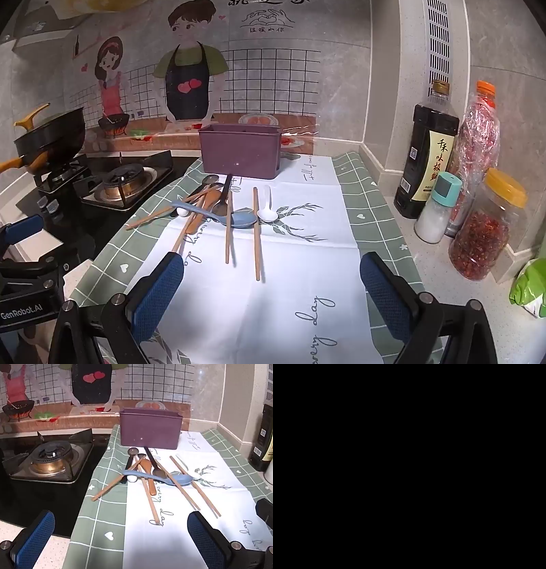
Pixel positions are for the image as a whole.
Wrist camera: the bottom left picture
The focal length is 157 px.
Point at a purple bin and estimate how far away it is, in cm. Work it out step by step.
Position in the image: (150, 428)
Edge pixels: (119, 426), (180, 430)
Size in pixels = √((180 − 119)² + (430 − 426)²) = 61 px
Actual size ≈ 18.4 cm
Distance from the camera = focal length × actual size / size in pixels = 157 × 18.4 / 61 = 47.4 cm
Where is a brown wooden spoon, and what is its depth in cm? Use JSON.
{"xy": [148, 469], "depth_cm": 37.6}
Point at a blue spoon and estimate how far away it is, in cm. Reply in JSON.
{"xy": [180, 481], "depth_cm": 32.3}
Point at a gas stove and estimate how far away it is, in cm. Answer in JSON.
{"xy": [51, 460], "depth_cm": 36.1}
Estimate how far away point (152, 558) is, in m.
0.193
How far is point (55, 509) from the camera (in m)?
0.268
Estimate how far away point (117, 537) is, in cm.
22.6
